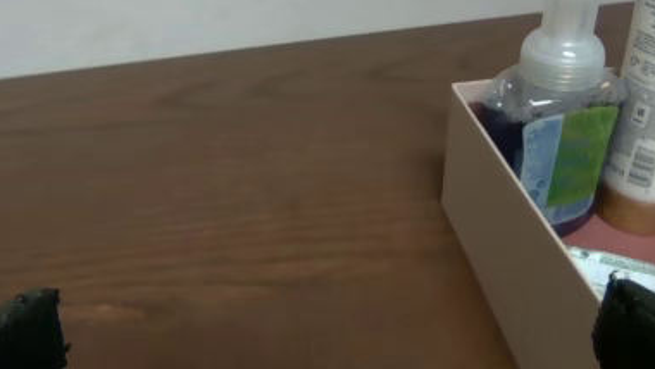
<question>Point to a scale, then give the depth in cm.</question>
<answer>Can't see any scale</answer>
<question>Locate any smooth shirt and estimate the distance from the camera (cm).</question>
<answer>Not in frame</answer>
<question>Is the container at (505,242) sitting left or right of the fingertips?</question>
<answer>right</answer>
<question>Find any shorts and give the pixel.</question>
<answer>Not in frame</answer>
